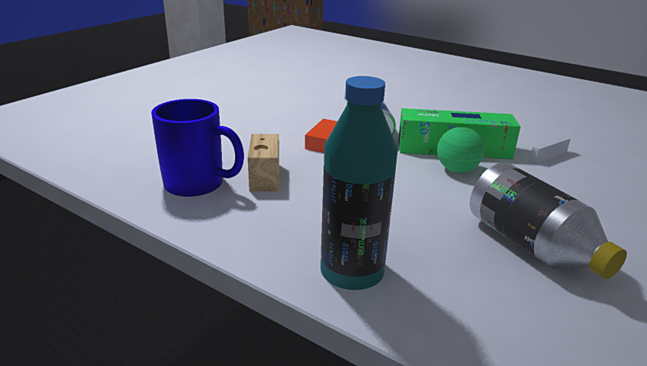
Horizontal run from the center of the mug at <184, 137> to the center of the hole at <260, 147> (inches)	3 in
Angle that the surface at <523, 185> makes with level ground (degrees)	20 deg
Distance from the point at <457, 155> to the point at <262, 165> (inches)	9 in
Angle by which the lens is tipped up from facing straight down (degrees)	61 deg
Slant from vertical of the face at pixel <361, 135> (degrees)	25 deg
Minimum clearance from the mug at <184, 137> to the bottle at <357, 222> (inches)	6 in
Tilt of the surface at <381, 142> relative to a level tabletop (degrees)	65 deg
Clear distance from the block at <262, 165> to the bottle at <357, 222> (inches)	5 in
